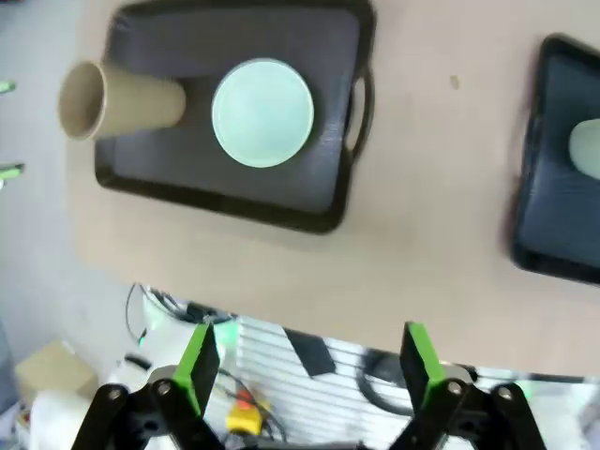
**Question:** Let me know the depth of point (477, 103). Give it in mm. A rough figure will do. Leave out the unit.
**Answer:** 334

**Question:** Let me know the depth of point (479, 199). Give it in mm. A rough figure will do. Leave out the unit.
**Answer:** 363

**Question:** Let me know the depth of point (255, 32). Give it in mm. A rough figure will do. Leave out the unit.
**Answer:** 370

**Question:** Let me know the depth of point (587, 169). Give it in mm. A rough figure will do. Leave out the unit.
**Answer:** 282

**Question:** Let me know the depth of point (516, 325). Give it in mm. A rough figure will do. Leave out the unit.
**Answer:** 389

